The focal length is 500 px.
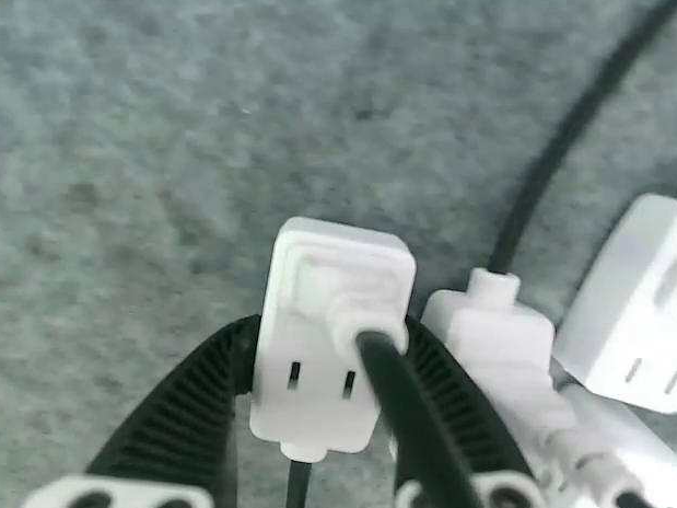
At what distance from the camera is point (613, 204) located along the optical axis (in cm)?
12.7

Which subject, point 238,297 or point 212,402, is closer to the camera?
point 212,402

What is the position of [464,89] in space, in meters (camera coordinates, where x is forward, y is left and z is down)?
(0.116, -0.029, -0.039)

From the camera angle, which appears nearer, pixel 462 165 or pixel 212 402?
pixel 212 402

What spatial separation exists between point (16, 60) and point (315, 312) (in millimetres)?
86

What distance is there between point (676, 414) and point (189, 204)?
0.517ft

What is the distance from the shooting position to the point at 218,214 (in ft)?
0.399

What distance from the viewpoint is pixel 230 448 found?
89 mm

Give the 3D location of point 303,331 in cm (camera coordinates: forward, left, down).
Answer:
(11.0, 0.8, 1.7)

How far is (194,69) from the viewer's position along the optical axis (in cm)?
11.1

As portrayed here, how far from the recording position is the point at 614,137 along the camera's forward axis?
122 millimetres

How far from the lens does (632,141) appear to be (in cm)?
12.2

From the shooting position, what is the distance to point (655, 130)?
0.122 meters

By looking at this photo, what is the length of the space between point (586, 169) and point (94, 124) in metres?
0.118

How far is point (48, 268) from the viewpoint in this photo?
0.123 m

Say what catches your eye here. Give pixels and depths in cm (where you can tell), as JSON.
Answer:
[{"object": "black cord", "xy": [563, 149]}, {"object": "black lead", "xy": [399, 418], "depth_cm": 6.9}, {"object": "gripped socket", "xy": [323, 269], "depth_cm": 10.6}]

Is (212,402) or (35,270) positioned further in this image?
(35,270)

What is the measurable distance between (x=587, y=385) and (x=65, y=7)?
15.4cm
